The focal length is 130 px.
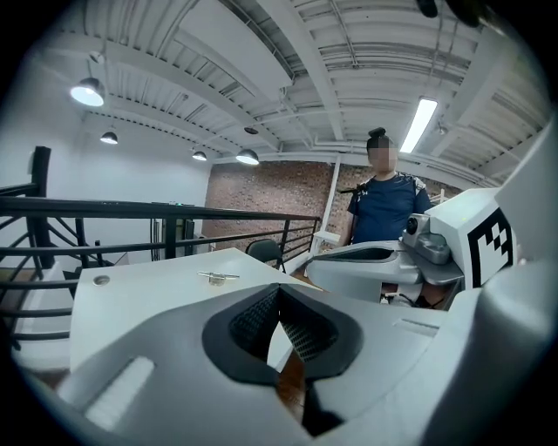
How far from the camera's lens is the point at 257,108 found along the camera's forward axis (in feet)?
7.646

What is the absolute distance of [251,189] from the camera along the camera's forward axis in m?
4.557

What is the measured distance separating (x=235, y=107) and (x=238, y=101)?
14.8cm

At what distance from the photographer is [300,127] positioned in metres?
2.611

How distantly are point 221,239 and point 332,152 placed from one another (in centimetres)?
326.3

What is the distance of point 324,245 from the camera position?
3132 mm

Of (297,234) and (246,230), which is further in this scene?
(246,230)

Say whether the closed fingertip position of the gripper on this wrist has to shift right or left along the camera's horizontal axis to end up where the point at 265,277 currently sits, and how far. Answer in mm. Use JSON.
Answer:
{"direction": "left", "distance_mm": 75}

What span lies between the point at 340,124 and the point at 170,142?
5989 mm

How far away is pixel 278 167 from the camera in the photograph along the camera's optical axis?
396.3 cm

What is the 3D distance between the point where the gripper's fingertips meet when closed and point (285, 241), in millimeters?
1830

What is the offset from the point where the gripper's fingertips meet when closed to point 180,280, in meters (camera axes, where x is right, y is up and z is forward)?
(-0.389, -0.171, 0.298)

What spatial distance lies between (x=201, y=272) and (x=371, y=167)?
357.6 centimetres

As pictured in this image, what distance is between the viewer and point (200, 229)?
662.0 centimetres

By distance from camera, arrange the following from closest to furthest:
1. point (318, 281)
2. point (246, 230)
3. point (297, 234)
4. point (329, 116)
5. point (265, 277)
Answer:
point (318, 281) < point (265, 277) < point (329, 116) < point (297, 234) < point (246, 230)

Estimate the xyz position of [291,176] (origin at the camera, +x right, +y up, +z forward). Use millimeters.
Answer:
(347, 1327, 3728)

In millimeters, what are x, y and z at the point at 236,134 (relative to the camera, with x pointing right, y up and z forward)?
(-1411, 2859, 3744)

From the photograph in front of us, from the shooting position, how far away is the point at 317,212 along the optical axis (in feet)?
10.954

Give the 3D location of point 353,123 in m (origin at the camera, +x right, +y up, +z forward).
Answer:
(1.510, 2.020, 2.115)

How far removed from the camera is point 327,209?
3.056 m

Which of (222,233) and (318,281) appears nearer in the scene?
(318,281)

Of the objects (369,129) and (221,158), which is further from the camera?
(221,158)

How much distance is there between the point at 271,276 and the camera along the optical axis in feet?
1.991

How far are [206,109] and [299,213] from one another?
145.19 inches

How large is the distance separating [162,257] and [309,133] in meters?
7.181

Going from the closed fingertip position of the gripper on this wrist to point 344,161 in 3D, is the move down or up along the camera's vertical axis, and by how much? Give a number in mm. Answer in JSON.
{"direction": "up", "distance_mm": 1512}

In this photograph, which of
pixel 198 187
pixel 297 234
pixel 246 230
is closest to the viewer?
pixel 297 234
